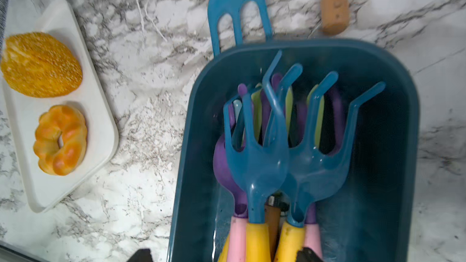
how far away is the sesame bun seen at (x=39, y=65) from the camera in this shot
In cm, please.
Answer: 31.7 centimeters, roughly.
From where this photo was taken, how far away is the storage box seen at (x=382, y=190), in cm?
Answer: Depth: 15.1 centimeters.
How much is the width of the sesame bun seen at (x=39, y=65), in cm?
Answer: Probably around 13.0 centimeters.
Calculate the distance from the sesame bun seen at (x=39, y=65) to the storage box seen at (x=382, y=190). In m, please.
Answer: That's roughly 0.460 meters.
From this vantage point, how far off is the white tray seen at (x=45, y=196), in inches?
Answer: About 14.0 inches.
